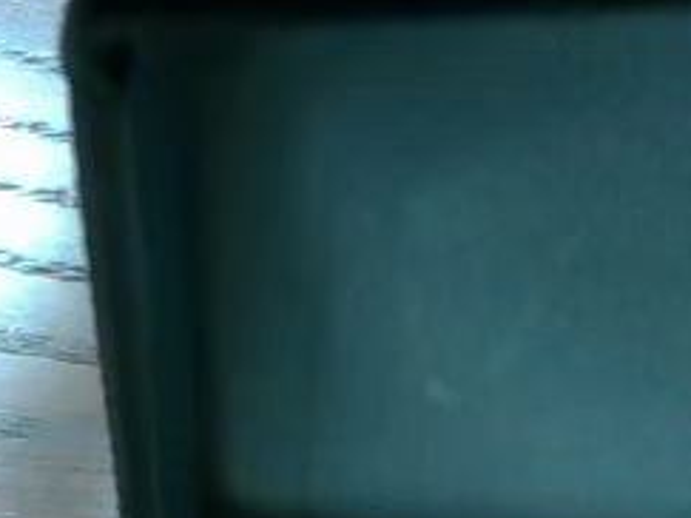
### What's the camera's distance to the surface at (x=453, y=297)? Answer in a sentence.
The distance from the camera to the surface at (x=453, y=297) is 5.7 inches.

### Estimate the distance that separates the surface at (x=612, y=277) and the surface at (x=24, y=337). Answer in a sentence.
The segment joining the surface at (x=612, y=277) and the surface at (x=24, y=337) has a length of 3.5 inches.

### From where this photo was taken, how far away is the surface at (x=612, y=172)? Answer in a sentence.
The camera sees the surface at (x=612, y=172) at a depth of 5.4 inches.

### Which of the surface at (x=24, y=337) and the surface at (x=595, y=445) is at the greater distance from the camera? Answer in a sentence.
Of the surface at (x=24, y=337) and the surface at (x=595, y=445), the more distant from the viewpoint is the surface at (x=595, y=445).

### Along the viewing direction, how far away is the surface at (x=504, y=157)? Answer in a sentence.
The distance between the lens and the surface at (x=504, y=157) is 5.2 inches.

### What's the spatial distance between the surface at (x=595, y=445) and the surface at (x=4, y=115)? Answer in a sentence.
Taking depth into account, the surface at (x=595, y=445) and the surface at (x=4, y=115) are 4.3 inches apart.

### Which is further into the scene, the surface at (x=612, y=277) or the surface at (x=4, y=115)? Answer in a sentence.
Depth comparison of the surface at (x=612, y=277) and the surface at (x=4, y=115): the farther is the surface at (x=612, y=277).

